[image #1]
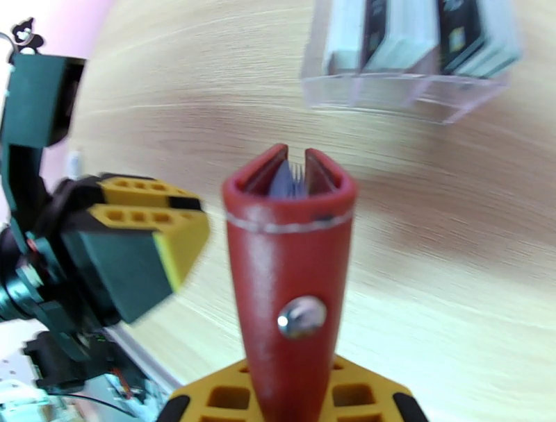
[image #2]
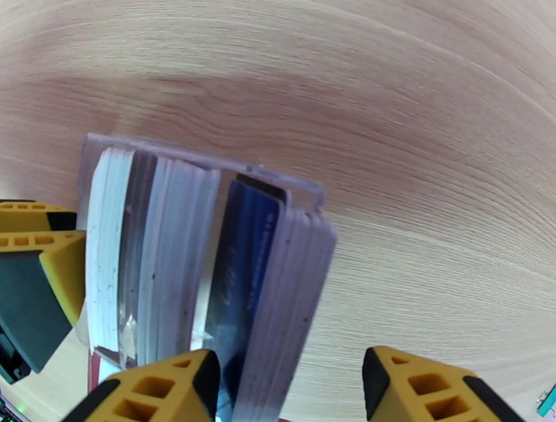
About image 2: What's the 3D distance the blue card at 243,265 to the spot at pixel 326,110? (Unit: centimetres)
9.4
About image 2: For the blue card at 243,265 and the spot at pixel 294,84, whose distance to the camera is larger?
spot at pixel 294,84
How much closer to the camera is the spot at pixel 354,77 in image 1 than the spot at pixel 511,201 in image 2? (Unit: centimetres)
3.3
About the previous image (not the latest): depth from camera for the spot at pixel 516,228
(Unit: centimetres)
12.5
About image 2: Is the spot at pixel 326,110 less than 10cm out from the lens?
No.
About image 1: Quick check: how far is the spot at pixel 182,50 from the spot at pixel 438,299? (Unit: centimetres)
30.7
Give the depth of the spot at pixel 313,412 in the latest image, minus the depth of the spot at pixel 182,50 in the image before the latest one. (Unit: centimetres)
-7.4
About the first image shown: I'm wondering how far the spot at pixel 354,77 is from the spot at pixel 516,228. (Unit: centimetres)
12.2
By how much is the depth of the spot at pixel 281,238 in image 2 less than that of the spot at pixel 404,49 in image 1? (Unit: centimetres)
2.5
